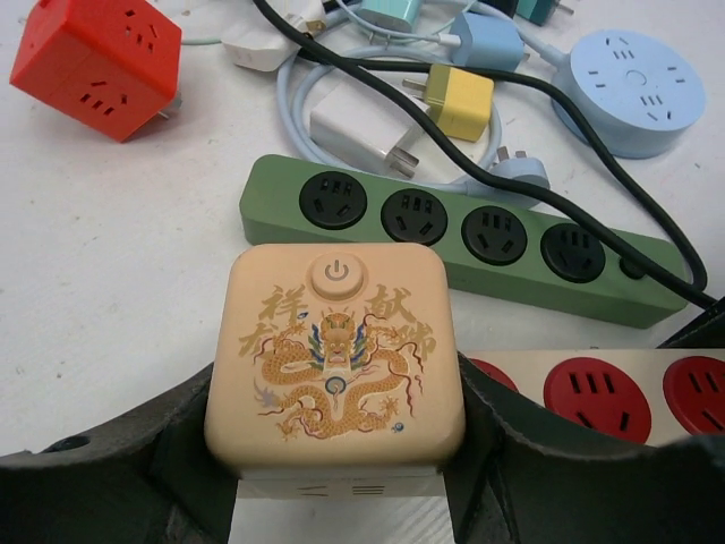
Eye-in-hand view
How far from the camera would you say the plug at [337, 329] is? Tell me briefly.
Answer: Approximately 10.3 centimetres.
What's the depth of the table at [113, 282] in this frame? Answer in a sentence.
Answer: I'd say 23.3 centimetres.
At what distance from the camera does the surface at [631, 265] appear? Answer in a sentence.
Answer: It's roughly 23.8 centimetres from the lens.
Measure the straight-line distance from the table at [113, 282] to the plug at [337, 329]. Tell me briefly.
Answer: 18.4 centimetres or so.
